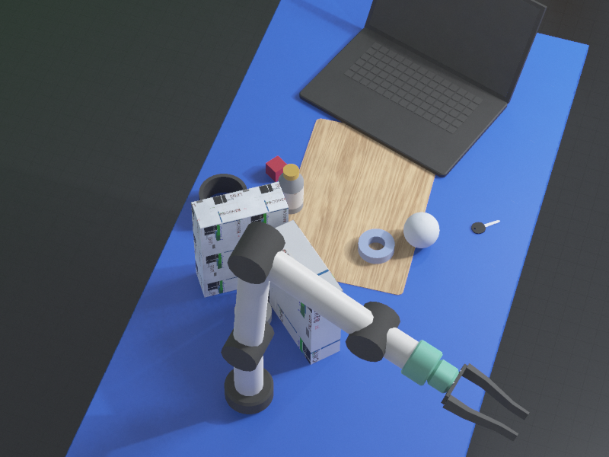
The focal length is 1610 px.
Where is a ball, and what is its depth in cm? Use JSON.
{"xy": [421, 230], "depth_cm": 294.8}
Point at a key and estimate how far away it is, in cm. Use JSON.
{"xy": [481, 226], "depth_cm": 302.8}
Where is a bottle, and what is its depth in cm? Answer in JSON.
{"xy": [292, 187], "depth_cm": 298.2}
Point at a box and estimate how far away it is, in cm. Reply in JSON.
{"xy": [227, 228], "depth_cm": 278.1}
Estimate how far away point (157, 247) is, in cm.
413.2
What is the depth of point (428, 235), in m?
2.95
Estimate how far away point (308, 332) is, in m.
2.77
